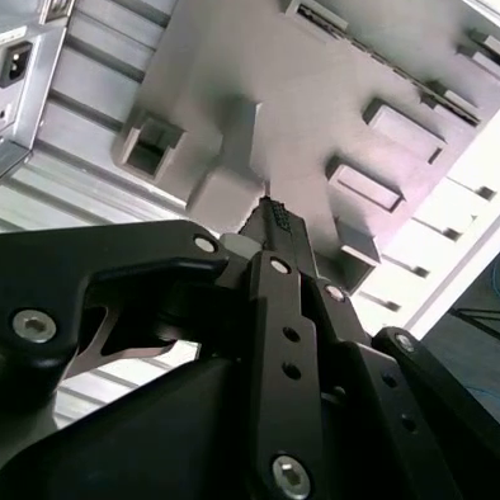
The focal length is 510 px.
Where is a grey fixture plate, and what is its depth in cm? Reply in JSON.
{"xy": [232, 50], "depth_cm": 32.3}
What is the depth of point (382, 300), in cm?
42.9
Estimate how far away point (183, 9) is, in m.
0.312
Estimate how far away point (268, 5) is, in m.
0.308
